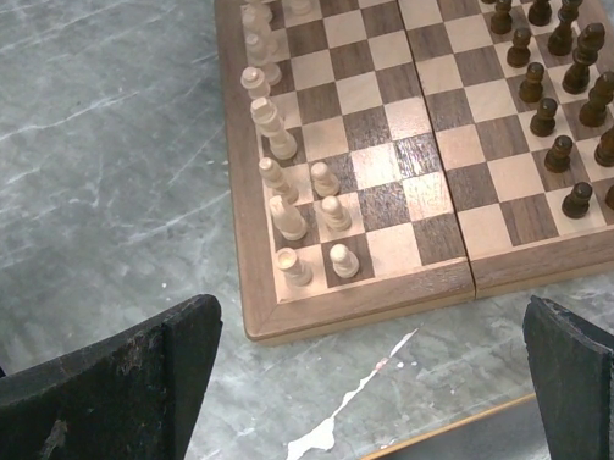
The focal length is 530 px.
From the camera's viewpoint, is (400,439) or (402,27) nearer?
(400,439)

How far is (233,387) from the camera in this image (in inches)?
13.69

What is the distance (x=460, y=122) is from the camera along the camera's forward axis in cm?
35.1

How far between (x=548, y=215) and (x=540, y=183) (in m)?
0.02

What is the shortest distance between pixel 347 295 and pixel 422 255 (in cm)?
5.3

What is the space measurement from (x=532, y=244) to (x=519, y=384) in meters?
0.09

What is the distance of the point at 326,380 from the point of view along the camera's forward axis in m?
0.33

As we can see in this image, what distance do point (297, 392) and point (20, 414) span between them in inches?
10.64

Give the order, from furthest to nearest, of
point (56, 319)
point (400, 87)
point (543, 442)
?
1. point (56, 319)
2. point (400, 87)
3. point (543, 442)

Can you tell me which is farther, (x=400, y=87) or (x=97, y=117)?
(x=97, y=117)

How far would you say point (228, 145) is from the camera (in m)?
0.39

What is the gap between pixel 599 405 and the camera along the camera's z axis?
0.287 feet

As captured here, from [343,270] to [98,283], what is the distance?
7.39 inches

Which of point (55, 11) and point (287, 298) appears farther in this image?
point (55, 11)

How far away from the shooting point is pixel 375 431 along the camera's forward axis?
0.31 meters

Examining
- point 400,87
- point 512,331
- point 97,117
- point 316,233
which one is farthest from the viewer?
point 97,117

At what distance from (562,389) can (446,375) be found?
0.22m

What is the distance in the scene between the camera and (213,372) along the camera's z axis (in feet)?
1.16

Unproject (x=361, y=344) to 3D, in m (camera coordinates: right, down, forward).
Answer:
(0.036, 0.073, 0.336)

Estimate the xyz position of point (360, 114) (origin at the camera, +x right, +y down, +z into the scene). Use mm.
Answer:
(39, -81, 373)

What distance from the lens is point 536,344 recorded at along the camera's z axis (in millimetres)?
130

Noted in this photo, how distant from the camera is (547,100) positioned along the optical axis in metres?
0.32

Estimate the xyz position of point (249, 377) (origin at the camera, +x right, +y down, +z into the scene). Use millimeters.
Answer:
(-36, 95, 347)
